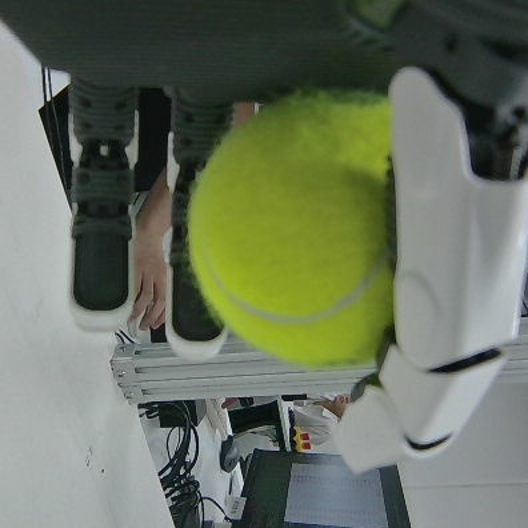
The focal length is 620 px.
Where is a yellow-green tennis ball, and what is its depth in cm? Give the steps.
Position in the image: (288, 242)
Endpoints: (288, 98), (291, 361)
Apparent size = sqrt((291 - 288)^2 + (361 - 98)^2) = 263 px
Physical size ≈ 5.0 cm
Distance = focal length * physical size / apparent size = 620 * 5.0 / 263 = 11.8 cm
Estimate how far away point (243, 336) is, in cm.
12.5
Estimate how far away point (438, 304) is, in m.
0.088
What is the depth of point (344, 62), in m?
0.101
